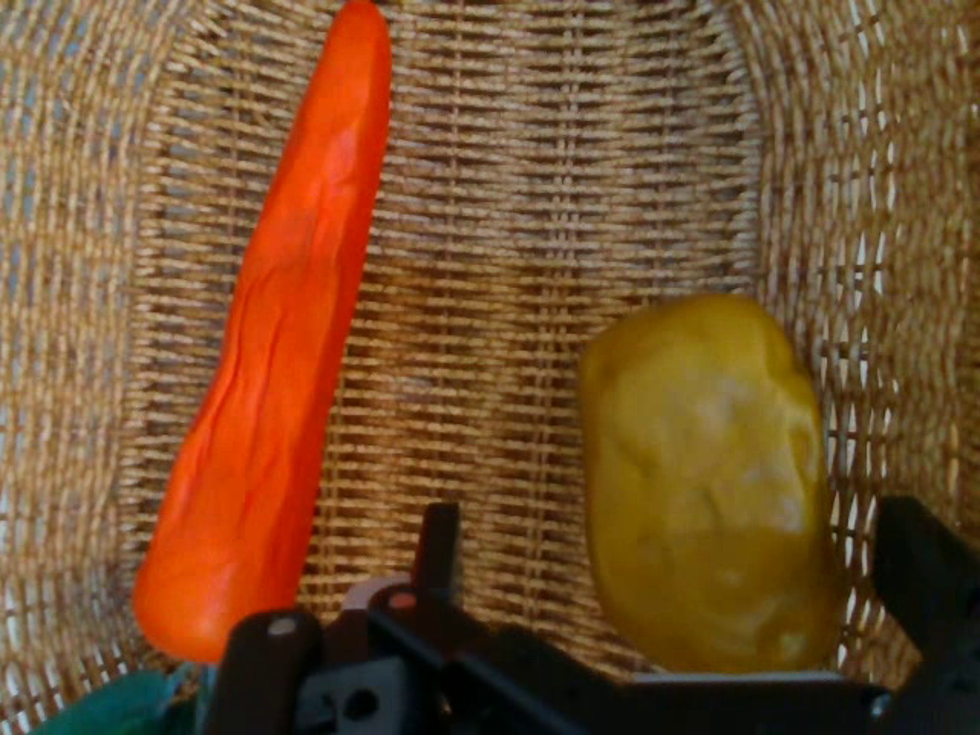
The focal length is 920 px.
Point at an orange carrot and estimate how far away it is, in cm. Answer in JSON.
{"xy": [293, 354], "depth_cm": 23.1}
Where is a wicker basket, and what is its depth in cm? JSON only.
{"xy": [538, 231], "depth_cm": 25.4}
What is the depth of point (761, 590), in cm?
19.7
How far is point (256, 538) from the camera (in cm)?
22.3
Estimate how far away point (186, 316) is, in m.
0.262
